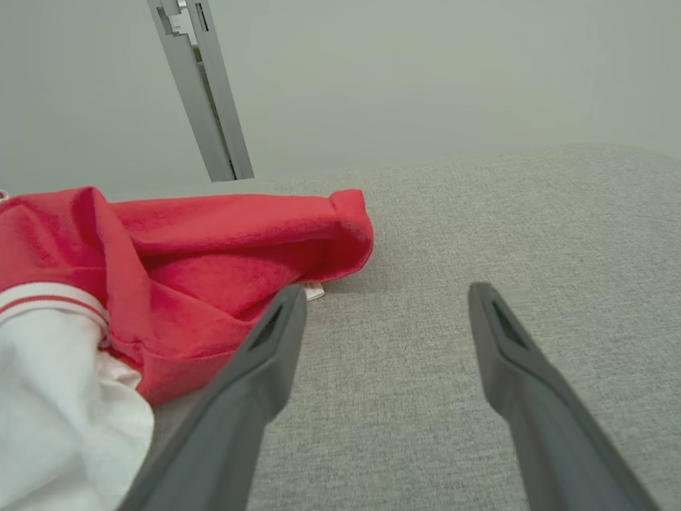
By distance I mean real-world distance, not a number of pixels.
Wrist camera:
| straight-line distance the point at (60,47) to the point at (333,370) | 26.5 in |
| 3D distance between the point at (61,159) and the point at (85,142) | 2.2 in |
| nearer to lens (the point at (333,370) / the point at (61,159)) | the point at (333,370) |
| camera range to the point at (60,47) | 23.8 in |
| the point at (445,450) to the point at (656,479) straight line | 3.1 in |
